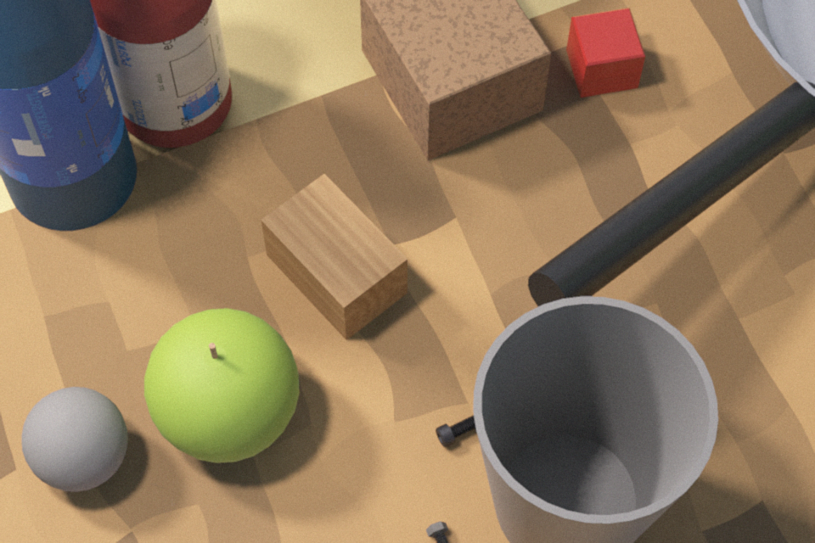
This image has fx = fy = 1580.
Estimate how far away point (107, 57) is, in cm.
68.7
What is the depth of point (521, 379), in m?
0.615
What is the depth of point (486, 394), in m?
0.579
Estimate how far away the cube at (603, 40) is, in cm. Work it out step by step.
Actual span ≈ 3.8 cm
Edge pixels: (599, 13), (612, 92)
Apparent span = √((612 − 599)² + (92 − 13)²) = 80 px
Depth = focal length × actual span / apparent span = 1580 × 3.8 / 80 = 75.0 cm
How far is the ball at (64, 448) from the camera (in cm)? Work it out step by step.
Actual span ≈ 4.2 cm
Edge pixels: (37, 476), (111, 402)
Apparent span = √((111 − 37)² + (476 − 402)²) = 105 px
Depth = focal length × actual span / apparent span = 1580 × 4.2 / 105 = 63.2 cm
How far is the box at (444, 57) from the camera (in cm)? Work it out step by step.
Actual span ≈ 7.7 cm
Edge pixels: (383, 85), (529, 21)
Apparent span = √((529 − 383)² + (85 − 21)²) = 159 px
Depth = focal length × actual span / apparent span = 1580 × 7.7 / 159 = 76.5 cm
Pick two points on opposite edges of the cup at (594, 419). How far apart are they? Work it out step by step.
Actual span ≈ 8.7 cm
Edge pixels: (474, 419), (717, 419)
Apparent span = 717 − 474 = 243 px
